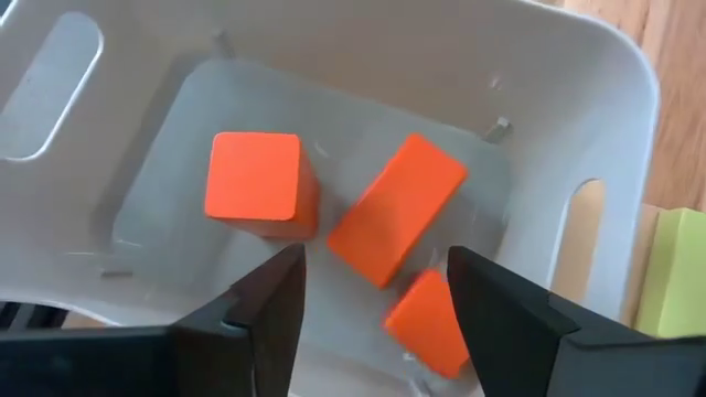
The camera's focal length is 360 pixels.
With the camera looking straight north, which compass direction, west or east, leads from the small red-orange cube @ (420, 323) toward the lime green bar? east
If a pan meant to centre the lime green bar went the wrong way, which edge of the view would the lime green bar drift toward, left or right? right
